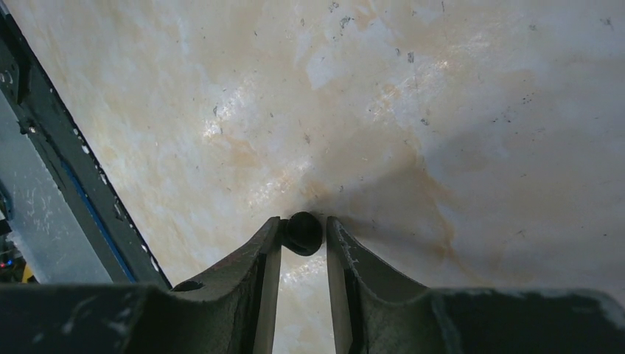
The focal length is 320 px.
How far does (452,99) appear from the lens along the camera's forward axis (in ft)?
0.342

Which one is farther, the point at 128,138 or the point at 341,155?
the point at 128,138

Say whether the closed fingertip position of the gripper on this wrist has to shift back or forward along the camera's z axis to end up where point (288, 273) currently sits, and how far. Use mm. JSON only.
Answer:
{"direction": "forward", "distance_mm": 35}

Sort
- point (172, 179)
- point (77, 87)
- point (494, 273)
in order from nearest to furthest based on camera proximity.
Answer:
point (494, 273) → point (172, 179) → point (77, 87)

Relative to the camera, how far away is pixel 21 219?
0.535 meters

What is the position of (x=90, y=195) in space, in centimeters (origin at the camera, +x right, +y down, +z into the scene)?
(-23.1, 1.6, 32.7)

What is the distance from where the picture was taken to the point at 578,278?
101 mm

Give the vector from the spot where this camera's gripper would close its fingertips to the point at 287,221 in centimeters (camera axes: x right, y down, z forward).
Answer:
(-0.9, 0.1, 1.4)

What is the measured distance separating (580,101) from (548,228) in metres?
0.040

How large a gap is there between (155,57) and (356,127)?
13.7 cm

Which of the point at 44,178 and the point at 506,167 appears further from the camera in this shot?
the point at 44,178

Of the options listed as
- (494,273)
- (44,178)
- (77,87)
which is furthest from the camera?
(44,178)

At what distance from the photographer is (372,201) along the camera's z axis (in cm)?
13.5

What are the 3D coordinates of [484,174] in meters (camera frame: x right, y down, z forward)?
(0.058, -0.002, 0.106)

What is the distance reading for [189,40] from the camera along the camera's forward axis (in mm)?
167

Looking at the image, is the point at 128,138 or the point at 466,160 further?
the point at 128,138

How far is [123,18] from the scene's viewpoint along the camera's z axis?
0.194 m

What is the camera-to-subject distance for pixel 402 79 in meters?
0.111

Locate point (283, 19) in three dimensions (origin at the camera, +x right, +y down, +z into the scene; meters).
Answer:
(-0.012, -0.066, 0.130)

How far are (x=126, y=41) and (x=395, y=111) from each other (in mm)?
182

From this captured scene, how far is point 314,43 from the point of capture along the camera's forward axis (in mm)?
126

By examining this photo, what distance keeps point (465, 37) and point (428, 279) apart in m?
0.092

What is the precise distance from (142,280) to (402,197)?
30.2cm

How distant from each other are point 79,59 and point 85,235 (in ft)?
0.713

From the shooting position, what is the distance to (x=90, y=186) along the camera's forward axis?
0.319 metres

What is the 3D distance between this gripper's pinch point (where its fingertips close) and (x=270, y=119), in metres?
0.052

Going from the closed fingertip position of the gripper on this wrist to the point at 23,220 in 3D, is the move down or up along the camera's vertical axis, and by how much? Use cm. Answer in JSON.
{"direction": "down", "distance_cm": 4.8}
